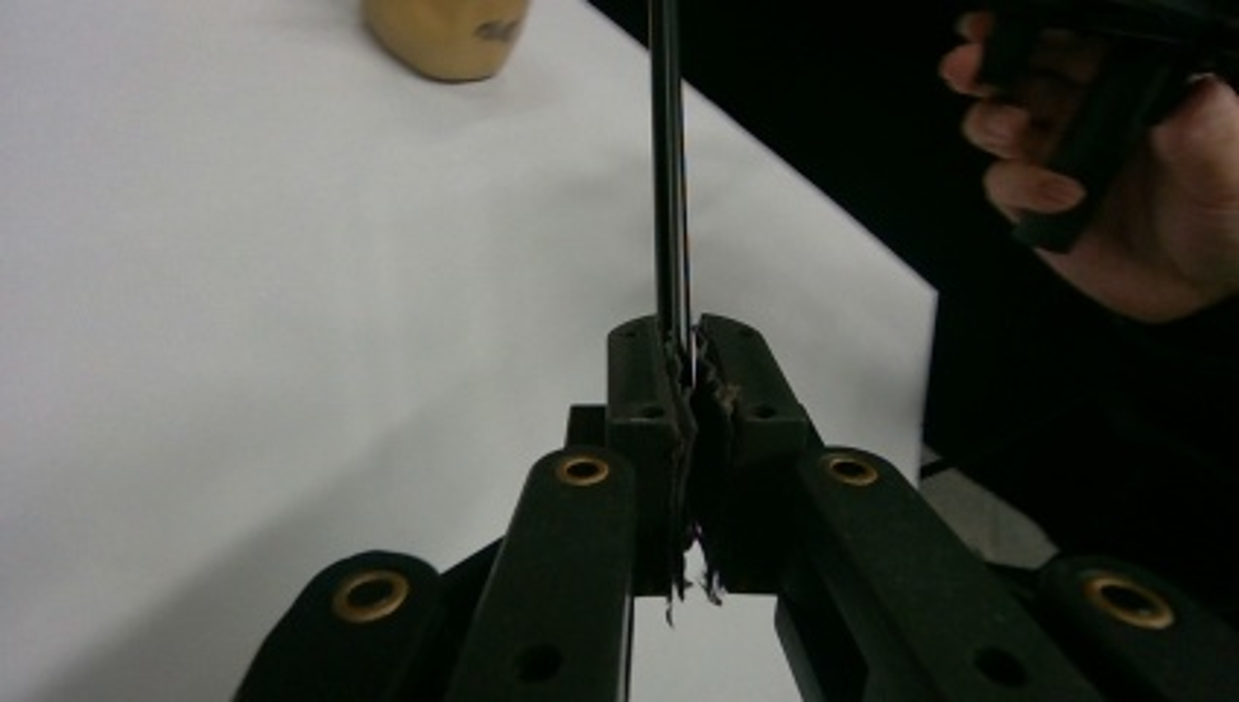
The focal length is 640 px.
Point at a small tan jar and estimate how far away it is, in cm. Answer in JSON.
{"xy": [454, 36], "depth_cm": 31.7}
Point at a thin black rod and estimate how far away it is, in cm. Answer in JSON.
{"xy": [676, 279], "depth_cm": 11.4}
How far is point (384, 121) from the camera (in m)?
0.287
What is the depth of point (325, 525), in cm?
16.4
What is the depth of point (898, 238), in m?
0.545
